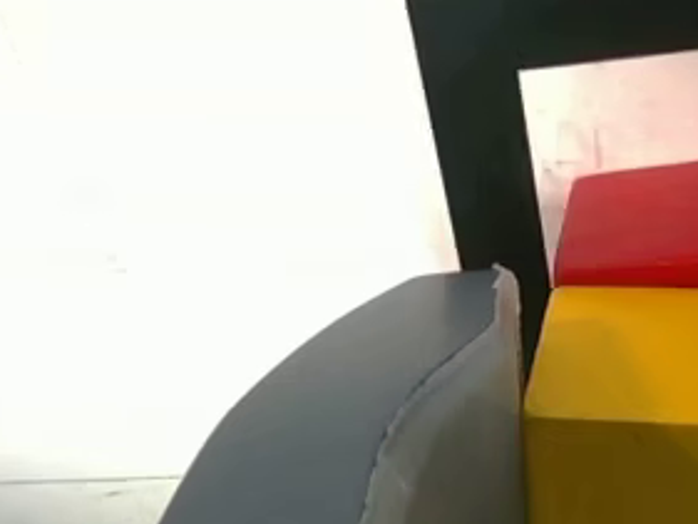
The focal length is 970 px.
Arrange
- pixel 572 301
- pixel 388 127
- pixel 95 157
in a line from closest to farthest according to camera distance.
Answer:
pixel 572 301 → pixel 388 127 → pixel 95 157

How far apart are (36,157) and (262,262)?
0.164ft

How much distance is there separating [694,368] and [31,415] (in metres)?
0.183

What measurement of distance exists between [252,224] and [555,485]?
4.27 inches

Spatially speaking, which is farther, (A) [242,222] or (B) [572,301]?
(A) [242,222]

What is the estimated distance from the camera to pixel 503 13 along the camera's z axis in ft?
0.573

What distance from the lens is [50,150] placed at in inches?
8.43

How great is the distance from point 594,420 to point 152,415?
152mm

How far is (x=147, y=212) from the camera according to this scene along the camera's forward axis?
21.5 cm

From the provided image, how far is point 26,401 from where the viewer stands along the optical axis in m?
0.252

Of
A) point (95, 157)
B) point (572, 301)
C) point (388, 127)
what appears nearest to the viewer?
point (572, 301)

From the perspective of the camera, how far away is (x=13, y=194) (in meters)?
0.222

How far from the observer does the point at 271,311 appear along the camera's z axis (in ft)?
0.720

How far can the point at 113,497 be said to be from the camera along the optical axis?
26.1 cm

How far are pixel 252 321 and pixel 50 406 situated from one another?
0.206 ft

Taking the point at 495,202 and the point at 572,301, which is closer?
the point at 572,301

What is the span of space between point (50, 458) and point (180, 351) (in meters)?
0.055

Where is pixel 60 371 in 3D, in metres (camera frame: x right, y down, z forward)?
(-0.067, 0.027, 0.244)

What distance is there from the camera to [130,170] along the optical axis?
21.1cm

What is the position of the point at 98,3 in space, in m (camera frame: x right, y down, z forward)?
(-0.045, -0.047, 0.196)

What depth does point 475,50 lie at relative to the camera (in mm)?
179

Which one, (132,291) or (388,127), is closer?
(388,127)

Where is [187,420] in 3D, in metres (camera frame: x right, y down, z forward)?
(-0.038, 0.039, 0.241)
